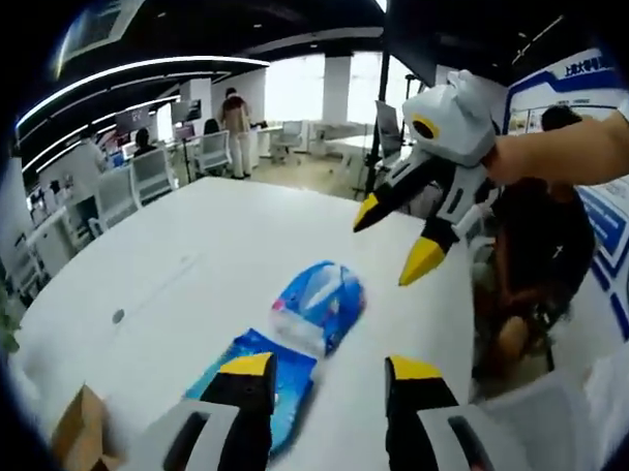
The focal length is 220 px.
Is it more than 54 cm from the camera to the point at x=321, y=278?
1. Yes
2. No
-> 2.
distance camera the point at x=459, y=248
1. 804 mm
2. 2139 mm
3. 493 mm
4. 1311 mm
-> 3.
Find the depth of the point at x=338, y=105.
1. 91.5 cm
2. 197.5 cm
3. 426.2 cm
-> 3.
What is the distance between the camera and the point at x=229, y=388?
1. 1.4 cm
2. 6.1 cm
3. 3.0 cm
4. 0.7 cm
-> 2.
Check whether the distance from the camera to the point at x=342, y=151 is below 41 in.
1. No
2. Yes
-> 1.
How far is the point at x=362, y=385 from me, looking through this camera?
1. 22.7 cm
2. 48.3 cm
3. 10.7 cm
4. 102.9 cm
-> 1.
